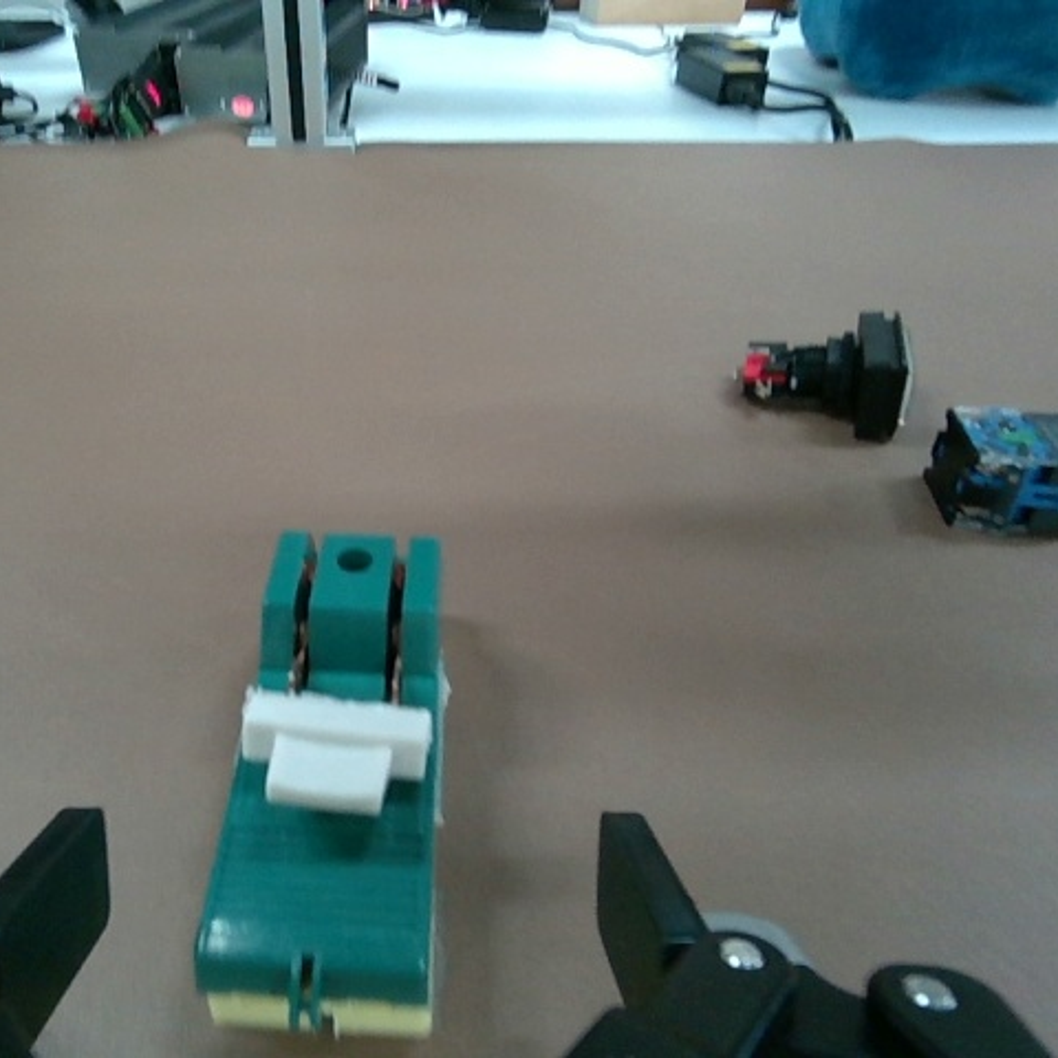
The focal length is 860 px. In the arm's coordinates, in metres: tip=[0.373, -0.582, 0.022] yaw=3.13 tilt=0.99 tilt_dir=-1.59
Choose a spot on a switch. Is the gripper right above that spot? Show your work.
Switch: at (333, 825)
Going straight down, the gripper lands at: (352, 862)
Error right in the image ≈ -0.004 m
Error up in the image ≈ 0.008 m
Image right, in the arm's axes = (cos(yaw), sin(yaw)) = (cos(3.13), sin(3.13)) = (-1.000, 0.012)
Image up, in the arm's axes = (-sin(yaw), cos(yaw)) = (-0.012, -1.000)
Move = error right · image right + error up · image up = -0.004 · (-1.000, 0.012) + 0.008 · (-0.012, -1.000) = (0.004, -0.008) m
Target = tip + move = (0.373, -0.582) + (0.004, -0.008) = (0.377, -0.590) m
Distance to move = √(0.004² + (-0.008)²) = 0.009 m
Lined up (within 0.02 m)? 0.009 < 0.02, so yes
